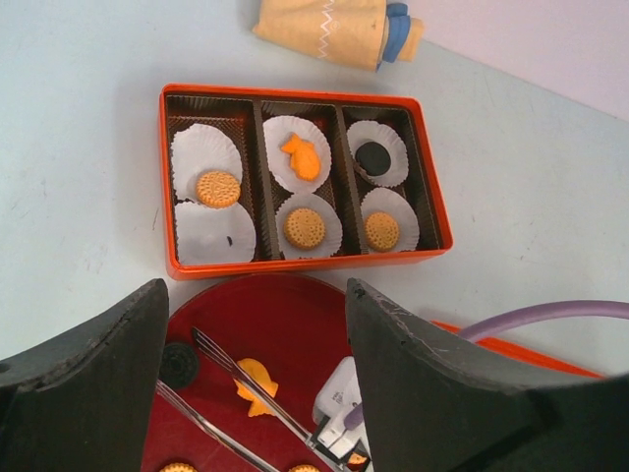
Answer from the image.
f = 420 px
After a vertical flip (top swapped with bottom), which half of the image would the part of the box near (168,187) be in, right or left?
Left.

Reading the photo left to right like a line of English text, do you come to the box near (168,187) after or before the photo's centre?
Before.

